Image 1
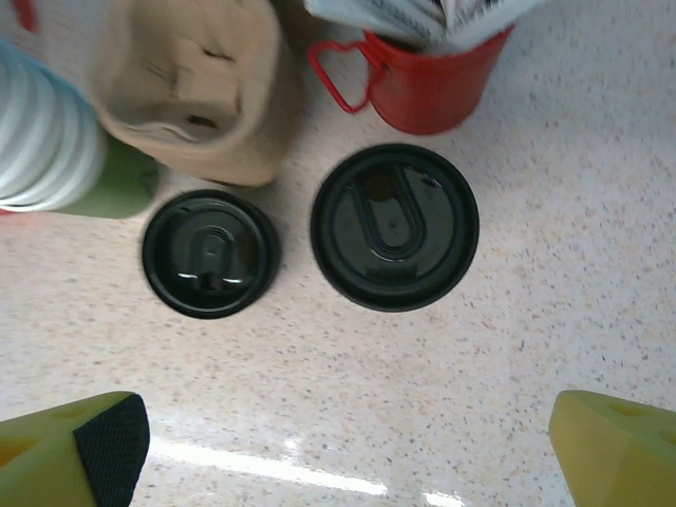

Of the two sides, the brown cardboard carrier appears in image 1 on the left.
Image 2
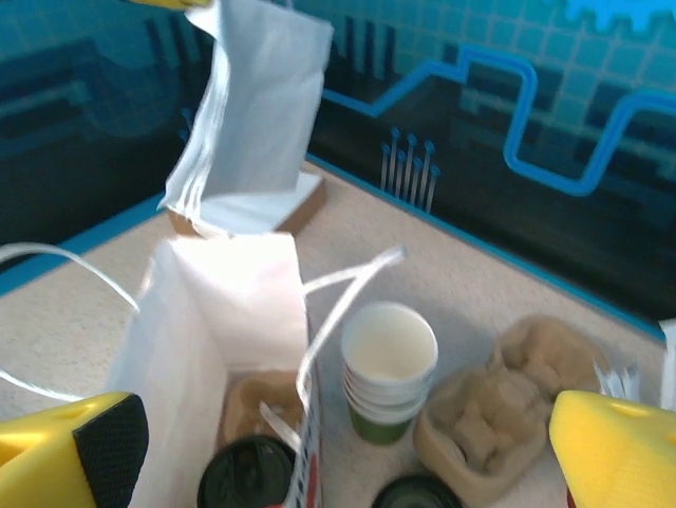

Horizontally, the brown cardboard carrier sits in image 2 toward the right.
